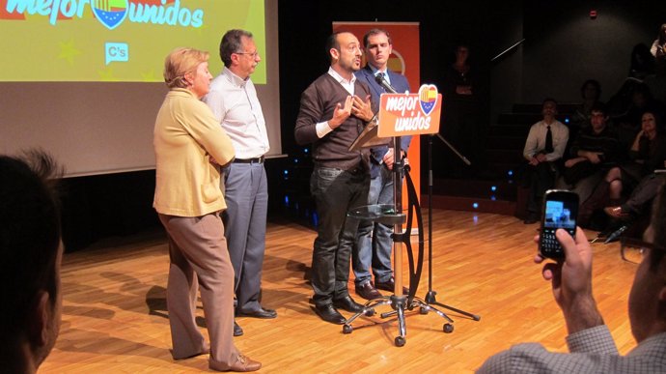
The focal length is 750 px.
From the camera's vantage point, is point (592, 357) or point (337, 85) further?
point (337, 85)

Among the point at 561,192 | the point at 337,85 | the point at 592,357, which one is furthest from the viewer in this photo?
the point at 337,85

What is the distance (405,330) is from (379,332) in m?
0.16

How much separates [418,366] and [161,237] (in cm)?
400

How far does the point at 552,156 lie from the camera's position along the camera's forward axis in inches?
294

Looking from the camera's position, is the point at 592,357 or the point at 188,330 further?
the point at 188,330

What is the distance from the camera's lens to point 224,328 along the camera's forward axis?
350 cm

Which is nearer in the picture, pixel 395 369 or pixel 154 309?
pixel 395 369

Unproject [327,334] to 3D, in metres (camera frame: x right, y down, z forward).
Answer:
(-0.03, 0.80, 4.07)

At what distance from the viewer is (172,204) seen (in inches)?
135

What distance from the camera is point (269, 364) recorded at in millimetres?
3646

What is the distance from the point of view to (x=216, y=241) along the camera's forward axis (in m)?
3.49

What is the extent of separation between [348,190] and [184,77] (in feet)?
4.05

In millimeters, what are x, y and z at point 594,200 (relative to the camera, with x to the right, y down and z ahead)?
(2425, 126, 6977)

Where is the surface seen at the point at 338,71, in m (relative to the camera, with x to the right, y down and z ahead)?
(0.03, -0.66, 4.29)

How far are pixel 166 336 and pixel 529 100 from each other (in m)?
8.31

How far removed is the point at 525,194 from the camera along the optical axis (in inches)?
303

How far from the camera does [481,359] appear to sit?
3680 millimetres

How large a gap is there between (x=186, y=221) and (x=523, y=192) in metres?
5.01

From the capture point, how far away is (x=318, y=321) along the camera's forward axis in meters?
4.32

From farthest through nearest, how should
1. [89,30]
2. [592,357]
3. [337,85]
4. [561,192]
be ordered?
[89,30] → [337,85] → [561,192] → [592,357]

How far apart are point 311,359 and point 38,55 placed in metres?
2.94

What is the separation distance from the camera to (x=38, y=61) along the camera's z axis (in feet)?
16.9
